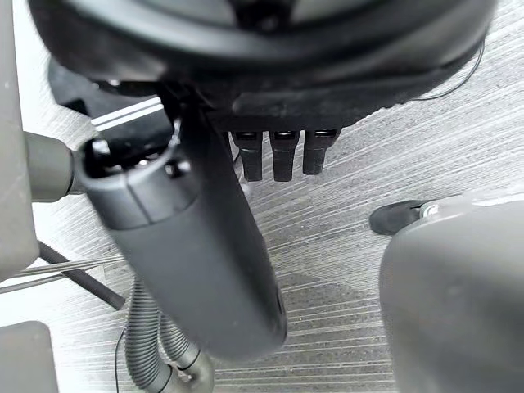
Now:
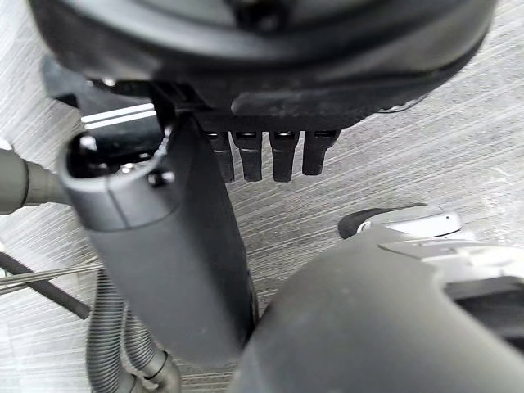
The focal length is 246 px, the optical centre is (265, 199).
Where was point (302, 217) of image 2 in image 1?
[330, 210]
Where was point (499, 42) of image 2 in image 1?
out of view
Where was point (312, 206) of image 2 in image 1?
[341, 199]
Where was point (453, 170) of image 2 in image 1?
[496, 159]
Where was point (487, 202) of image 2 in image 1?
out of view
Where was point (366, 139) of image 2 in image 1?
[400, 128]
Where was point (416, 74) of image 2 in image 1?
on the gripper
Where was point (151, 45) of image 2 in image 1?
on the gripper
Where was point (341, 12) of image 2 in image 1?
on the gripper
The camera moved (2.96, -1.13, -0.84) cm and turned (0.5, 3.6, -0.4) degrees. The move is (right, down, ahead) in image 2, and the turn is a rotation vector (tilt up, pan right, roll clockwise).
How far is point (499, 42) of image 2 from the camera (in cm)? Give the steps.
Match in image 1: out of view, so can't triangulate
Depth ≈ 46.3 cm
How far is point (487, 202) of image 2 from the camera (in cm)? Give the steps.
Match in image 1: out of view, so can't triangulate
Depth ≈ 47.4 cm
